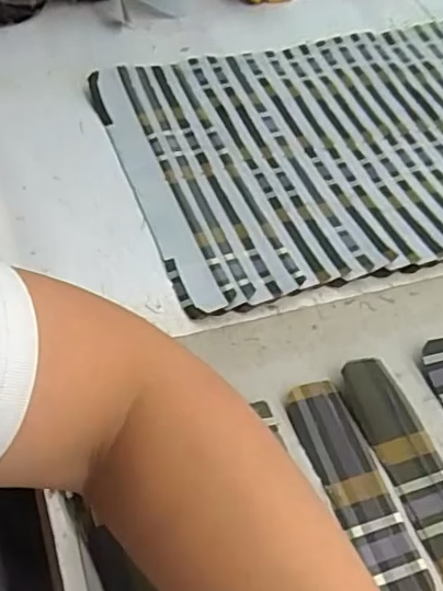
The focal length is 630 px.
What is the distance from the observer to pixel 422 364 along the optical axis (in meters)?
0.407

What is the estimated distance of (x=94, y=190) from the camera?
1.547 ft

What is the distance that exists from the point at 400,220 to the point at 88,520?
30.6cm

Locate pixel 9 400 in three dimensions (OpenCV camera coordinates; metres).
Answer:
(-0.069, 0.034, 0.198)

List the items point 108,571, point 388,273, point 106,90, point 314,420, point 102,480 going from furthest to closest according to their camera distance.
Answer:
point 106,90 > point 388,273 > point 314,420 > point 108,571 > point 102,480

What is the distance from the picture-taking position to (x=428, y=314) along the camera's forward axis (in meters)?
0.429

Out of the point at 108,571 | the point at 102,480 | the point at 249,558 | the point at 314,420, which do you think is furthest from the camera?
the point at 314,420

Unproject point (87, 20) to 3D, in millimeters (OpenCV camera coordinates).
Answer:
(-126, -255, 592)

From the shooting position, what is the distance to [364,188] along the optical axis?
492 mm

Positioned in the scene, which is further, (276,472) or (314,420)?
(314,420)

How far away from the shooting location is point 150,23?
59.2 centimetres

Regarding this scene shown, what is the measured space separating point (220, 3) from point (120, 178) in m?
0.242

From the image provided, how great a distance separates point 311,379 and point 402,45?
348 millimetres

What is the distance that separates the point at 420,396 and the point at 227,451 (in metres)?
0.211

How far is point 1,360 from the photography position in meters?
0.198

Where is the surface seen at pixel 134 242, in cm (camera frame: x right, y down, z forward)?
(-6.4, -3.8, 45.6)

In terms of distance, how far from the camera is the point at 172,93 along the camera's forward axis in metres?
0.535

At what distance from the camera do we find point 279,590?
0.212 m

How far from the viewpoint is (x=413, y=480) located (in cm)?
36.5

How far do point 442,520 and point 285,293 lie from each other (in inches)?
6.60

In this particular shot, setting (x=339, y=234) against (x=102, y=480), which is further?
(x=339, y=234)

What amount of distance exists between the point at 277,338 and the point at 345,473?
3.81 inches

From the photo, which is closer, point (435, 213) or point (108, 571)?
point (108, 571)
